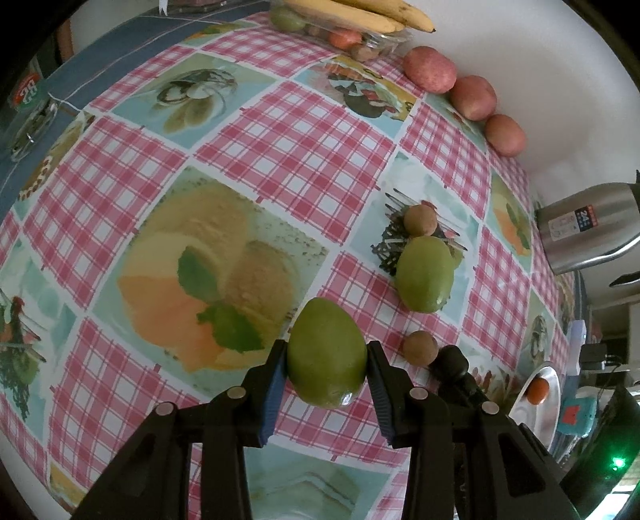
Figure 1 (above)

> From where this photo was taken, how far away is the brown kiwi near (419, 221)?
approximately 6 inches
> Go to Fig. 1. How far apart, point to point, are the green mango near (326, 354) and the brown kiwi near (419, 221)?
approximately 5 inches
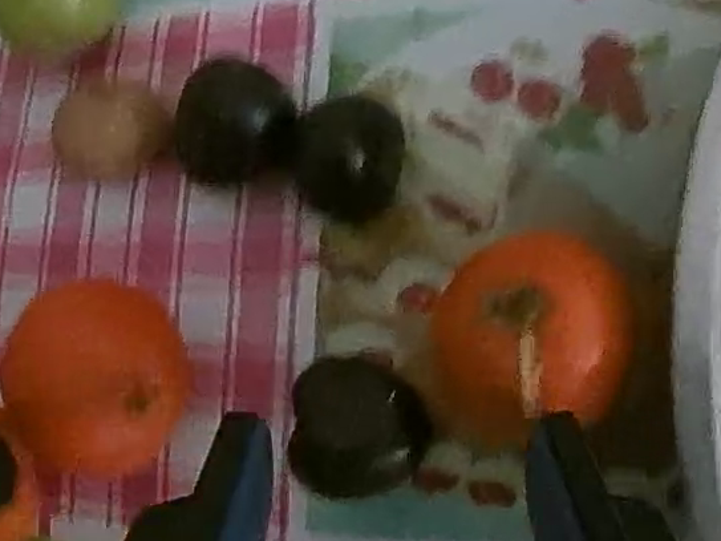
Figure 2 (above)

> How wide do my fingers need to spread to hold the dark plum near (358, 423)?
approximately 1 inch
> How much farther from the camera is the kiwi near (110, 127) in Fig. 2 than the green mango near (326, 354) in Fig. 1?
3 inches
